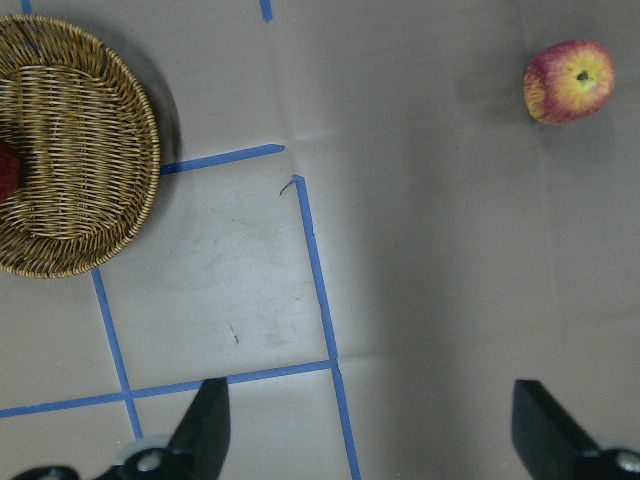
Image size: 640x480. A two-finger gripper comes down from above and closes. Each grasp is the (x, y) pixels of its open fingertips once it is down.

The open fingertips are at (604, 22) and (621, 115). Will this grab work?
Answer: No

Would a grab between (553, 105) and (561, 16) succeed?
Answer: No

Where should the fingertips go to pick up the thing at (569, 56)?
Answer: [[552, 33], [574, 131]]

